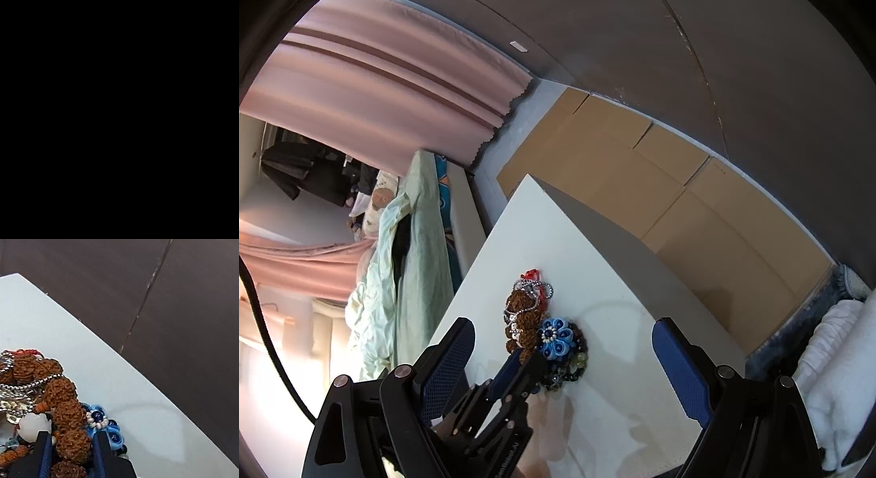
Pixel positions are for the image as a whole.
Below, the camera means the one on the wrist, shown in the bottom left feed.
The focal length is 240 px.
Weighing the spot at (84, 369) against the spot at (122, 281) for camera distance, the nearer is the spot at (84, 369).
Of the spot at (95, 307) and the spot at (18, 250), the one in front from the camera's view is the spot at (95, 307).
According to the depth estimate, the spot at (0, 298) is 8.7in from the camera.
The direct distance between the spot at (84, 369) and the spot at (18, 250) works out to 34.4in.
